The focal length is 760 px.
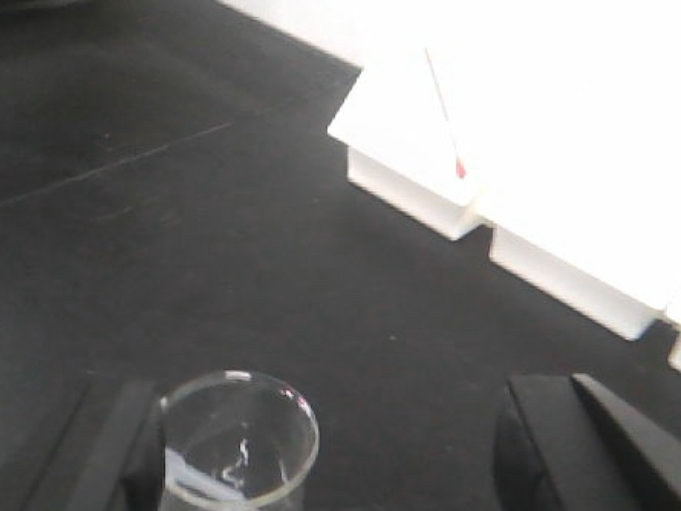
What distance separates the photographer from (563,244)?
0.615 meters

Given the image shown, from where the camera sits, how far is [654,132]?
0.699 m

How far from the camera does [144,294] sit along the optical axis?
0.584 m

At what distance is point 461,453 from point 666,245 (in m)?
0.281

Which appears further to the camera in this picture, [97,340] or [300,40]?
[300,40]

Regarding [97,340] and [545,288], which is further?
[545,288]

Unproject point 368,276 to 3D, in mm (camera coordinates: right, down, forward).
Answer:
(23, 18, 639)

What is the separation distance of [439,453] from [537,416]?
0.410 meters

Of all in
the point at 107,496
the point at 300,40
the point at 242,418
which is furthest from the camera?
the point at 300,40

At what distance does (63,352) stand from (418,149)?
0.365m

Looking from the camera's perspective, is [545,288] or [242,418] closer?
[242,418]

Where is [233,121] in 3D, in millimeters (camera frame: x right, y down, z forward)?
(-117, -146, 818)

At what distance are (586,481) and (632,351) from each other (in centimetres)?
53.1

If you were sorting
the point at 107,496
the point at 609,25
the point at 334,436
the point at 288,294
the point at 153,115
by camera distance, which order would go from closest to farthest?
the point at 107,496 < the point at 334,436 < the point at 288,294 < the point at 609,25 < the point at 153,115

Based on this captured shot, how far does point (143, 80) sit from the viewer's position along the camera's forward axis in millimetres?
870

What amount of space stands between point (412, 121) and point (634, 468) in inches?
24.68

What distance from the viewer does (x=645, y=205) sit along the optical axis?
2.295ft

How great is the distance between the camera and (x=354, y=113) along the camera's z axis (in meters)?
0.675

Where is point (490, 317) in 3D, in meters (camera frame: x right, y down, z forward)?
(0.120, 0.050, 0.611)

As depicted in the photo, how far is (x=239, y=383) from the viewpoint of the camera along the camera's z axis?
0.374m

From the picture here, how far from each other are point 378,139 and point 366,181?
0.130ft

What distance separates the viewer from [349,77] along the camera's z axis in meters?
0.936

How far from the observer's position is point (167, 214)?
0.672 meters
